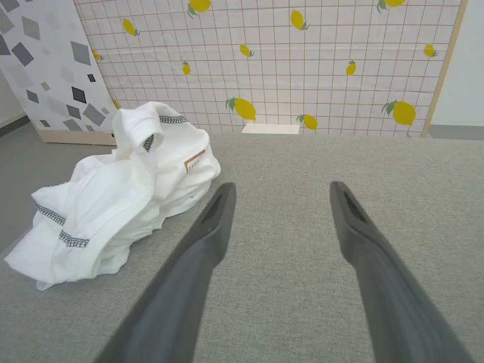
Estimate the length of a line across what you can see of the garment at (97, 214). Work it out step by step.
Physical size ≈ 21.2 cm
Edge pixels: (32, 278), (191, 124)
Size in pixels = √((191 − 32)² + (278 − 124)²) = 221 px
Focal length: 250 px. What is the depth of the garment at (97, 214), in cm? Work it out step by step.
Distance = focal length × physical size ÷ size in pixels = 250 × 21.2 ÷ 221 = 24.0 cm
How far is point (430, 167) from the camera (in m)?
0.352
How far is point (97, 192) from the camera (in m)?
0.233
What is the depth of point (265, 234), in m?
0.273
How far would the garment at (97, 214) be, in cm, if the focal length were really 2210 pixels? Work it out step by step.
Distance = focal length × physical size ÷ size in pixels = 2210 × 21.2 ÷ 221 = 212.0 cm
